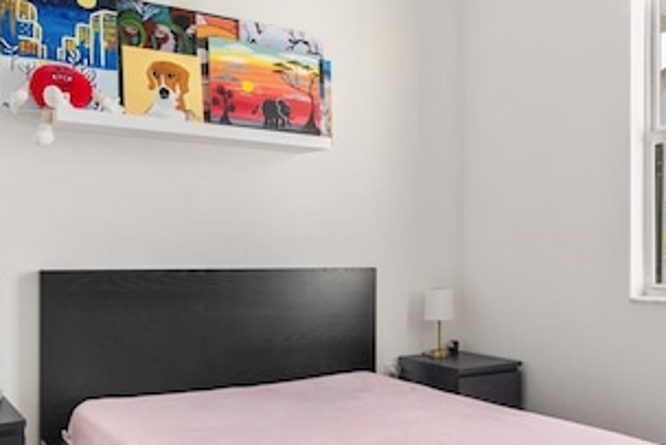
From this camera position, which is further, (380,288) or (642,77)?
(380,288)

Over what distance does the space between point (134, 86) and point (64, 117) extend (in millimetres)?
360

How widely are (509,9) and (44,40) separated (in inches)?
89.0

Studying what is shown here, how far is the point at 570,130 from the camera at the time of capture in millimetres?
3664

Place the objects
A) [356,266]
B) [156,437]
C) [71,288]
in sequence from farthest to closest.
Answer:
[356,266] > [71,288] > [156,437]

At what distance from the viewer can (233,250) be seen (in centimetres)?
367

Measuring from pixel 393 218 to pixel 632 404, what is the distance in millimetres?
1557

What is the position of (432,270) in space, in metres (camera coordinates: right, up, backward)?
(0.56, -0.27, -4.24)

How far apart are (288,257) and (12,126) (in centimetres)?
130

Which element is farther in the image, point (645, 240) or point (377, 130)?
point (377, 130)

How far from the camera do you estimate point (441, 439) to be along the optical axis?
2.41 metres

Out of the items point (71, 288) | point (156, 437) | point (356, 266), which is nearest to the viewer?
point (156, 437)

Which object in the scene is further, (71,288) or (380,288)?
(380,288)

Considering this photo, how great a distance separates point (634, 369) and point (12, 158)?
2.75m

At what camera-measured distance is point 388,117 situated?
4143mm

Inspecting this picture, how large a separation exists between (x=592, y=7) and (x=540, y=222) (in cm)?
105

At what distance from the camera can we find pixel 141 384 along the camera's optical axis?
10.9 feet

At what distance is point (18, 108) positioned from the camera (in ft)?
10.3

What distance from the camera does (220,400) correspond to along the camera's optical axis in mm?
3115

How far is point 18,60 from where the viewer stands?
3205mm

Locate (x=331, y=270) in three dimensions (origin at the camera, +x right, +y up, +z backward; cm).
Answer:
(0, -24, -384)

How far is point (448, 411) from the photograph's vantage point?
9.27ft

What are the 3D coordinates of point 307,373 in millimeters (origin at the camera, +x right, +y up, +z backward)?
(-116, -738, -3738)
